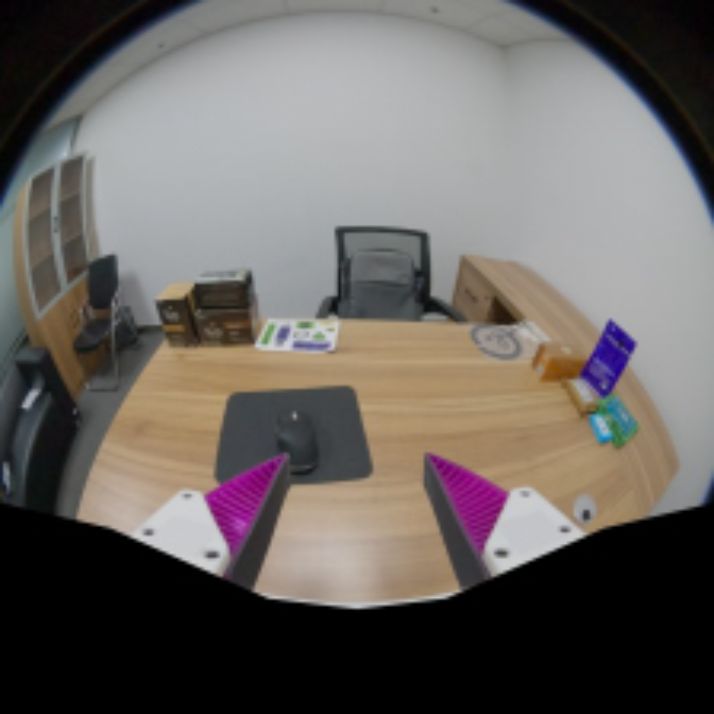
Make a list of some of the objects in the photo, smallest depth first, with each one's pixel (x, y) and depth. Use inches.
- black computer mouse: [294, 431]; 16.8 in
- black mouse pad: [247, 438]; 17.5 in
- brown cardboard box: [581, 393]; 20.3 in
- brown cardboard box: [176, 304]; 21.8 in
- orange box: [556, 361]; 22.3 in
- brown cardboard box: [215, 326]; 24.1 in
- black chair: [349, 240]; 44.9 in
- wooden cabinet: [476, 298]; 49.8 in

